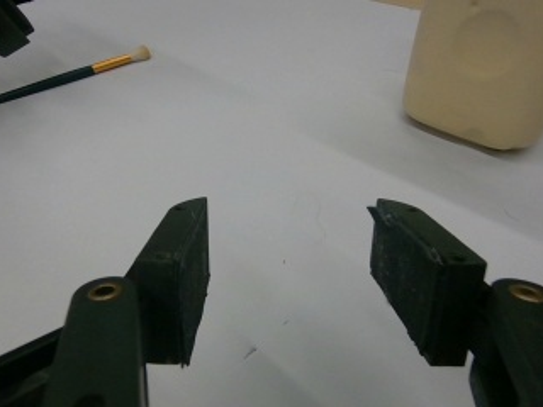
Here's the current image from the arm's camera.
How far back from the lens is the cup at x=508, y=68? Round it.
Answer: 19 centimetres
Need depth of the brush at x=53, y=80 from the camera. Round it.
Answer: 31 centimetres
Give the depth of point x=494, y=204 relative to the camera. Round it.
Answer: 20 centimetres
